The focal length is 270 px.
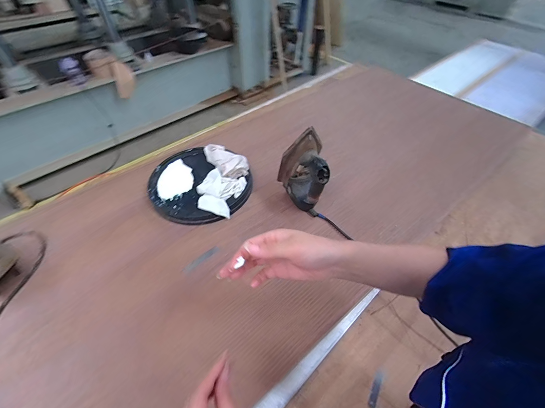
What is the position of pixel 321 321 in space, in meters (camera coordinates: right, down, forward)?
(0.113, 0.267, 0.605)

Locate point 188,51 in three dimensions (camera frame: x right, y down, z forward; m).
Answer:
(-0.715, -1.304, 2.268)

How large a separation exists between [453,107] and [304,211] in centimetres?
90.9

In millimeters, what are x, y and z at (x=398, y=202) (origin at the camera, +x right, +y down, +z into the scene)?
(368, -3, 773)

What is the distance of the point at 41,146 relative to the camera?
6.599 feet

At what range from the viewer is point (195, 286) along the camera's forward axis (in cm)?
67.9

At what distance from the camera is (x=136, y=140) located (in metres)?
2.409

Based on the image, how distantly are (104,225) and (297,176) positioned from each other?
57.8 centimetres

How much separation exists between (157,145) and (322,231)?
7.449 feet

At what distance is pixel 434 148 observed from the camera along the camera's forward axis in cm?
121.4

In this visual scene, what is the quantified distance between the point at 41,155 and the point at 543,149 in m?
3.022

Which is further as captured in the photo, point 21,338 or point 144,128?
point 144,128

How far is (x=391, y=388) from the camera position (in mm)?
580

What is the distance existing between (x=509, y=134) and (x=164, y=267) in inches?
54.53

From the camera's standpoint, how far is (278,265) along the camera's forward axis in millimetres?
362

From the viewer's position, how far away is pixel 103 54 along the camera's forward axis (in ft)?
6.401

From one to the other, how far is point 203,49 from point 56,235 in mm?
2167

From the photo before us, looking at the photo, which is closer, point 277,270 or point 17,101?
point 277,270

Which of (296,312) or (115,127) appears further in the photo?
(115,127)

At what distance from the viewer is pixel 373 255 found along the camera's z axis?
353mm

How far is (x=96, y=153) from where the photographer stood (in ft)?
7.177

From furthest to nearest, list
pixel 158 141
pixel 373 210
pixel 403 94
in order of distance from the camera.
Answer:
pixel 158 141 > pixel 403 94 > pixel 373 210

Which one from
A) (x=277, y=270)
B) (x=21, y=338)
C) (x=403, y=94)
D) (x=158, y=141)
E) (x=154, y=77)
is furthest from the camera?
(x=158, y=141)
